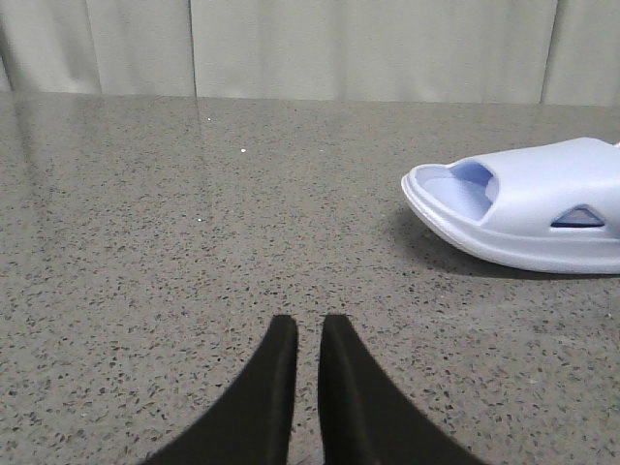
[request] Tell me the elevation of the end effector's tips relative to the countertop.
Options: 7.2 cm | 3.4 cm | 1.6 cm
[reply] 7.2 cm
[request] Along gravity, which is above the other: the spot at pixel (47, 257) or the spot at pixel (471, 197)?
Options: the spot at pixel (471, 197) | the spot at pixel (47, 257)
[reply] the spot at pixel (471, 197)
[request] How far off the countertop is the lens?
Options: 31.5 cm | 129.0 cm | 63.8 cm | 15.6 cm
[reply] 15.6 cm
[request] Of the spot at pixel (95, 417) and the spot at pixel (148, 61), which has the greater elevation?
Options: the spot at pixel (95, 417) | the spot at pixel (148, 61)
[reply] the spot at pixel (148, 61)
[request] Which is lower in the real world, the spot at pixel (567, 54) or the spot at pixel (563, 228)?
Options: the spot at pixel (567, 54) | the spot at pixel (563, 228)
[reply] the spot at pixel (563, 228)
